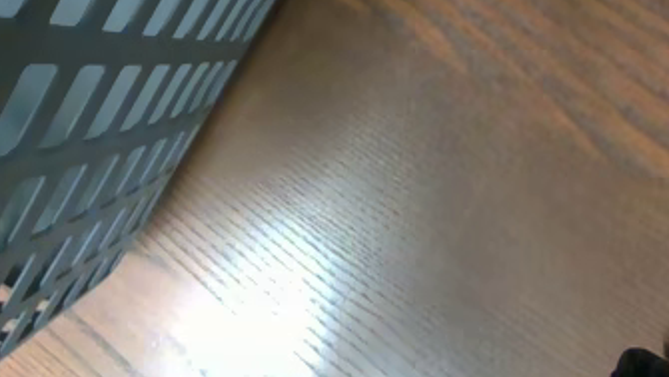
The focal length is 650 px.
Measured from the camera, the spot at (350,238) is 35.3 centimetres away.
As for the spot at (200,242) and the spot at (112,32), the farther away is the spot at (200,242).
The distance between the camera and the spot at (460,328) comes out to 34.8 centimetres.
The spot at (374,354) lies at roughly 35.9 centimetres from the camera.
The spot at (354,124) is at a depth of 34.4 centimetres.
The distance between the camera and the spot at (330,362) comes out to 36.4 centimetres.
